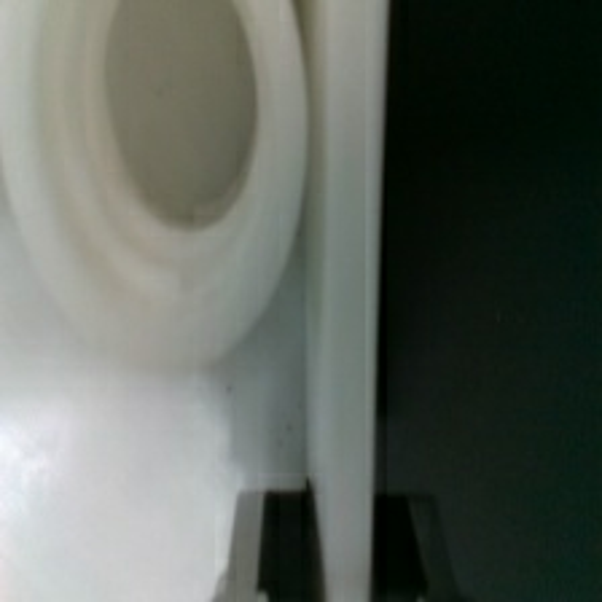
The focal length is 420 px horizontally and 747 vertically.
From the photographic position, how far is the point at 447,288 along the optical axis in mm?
120

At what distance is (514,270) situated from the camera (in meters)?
0.121

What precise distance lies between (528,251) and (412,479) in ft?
0.162

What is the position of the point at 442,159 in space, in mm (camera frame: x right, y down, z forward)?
(37, -21, 114)

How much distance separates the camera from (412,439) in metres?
0.125

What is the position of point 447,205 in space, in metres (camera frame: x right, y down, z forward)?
(0.039, -0.014, 0.116)

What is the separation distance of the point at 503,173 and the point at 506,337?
0.088ft

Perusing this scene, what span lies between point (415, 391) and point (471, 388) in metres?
0.017

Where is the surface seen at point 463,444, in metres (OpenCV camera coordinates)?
(0.047, 0.025, 0.127)

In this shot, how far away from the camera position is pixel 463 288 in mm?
120

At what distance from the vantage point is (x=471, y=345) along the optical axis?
123 millimetres

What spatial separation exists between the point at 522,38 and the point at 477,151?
0.020 m

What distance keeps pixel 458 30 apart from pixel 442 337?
4.7 centimetres

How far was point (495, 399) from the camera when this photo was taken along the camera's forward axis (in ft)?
0.414

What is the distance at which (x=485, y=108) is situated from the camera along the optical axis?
11.4 centimetres

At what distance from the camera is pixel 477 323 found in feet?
0.400

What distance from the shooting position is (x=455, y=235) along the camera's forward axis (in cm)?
11.8

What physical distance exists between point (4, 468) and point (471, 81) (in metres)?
0.119
